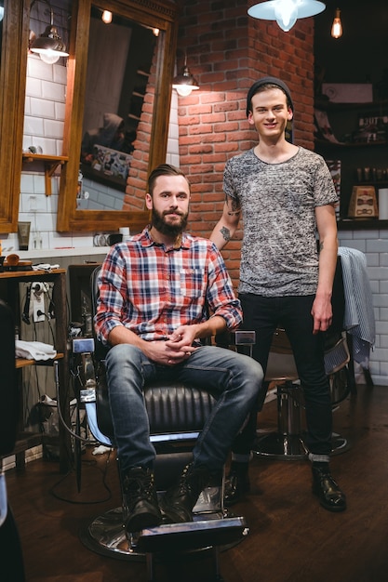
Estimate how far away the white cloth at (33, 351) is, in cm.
339.8
